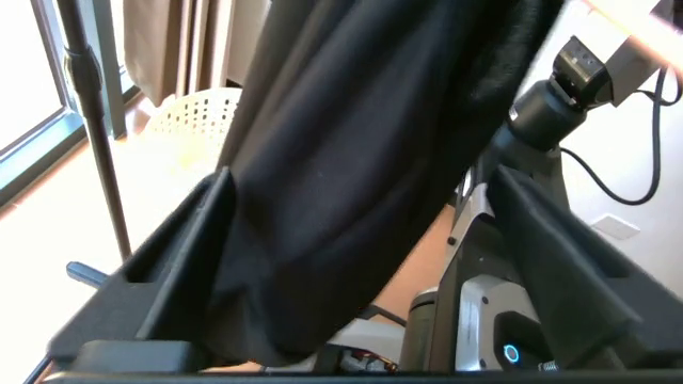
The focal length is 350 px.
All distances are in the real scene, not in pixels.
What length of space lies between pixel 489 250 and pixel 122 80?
1.453 metres

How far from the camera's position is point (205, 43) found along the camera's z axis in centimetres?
122.3

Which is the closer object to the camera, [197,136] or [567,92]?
[567,92]

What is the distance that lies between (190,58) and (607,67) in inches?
48.10

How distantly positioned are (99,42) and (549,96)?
121.3 cm

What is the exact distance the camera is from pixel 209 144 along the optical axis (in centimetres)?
126.6

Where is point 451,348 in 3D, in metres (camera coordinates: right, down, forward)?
(0.107, 0.145, 0.320)

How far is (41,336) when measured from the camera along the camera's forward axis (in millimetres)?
875

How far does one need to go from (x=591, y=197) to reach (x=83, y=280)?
5.995 ft

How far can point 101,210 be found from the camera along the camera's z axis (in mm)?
1106

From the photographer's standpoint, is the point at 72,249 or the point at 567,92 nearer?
the point at 567,92

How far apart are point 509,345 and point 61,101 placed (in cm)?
150.7

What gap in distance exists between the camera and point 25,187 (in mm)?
1071

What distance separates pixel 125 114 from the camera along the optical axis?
4.460ft

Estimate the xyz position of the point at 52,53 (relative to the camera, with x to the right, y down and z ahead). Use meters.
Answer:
(-0.894, -0.436, 1.082)

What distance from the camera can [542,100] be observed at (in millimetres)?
474

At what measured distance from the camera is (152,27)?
108.6 centimetres

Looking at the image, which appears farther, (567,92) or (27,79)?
(27,79)

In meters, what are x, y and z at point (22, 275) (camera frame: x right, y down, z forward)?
(-0.856, 0.229, 0.938)

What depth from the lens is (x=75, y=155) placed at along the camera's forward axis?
1.188m

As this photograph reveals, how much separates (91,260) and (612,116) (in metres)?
1.732
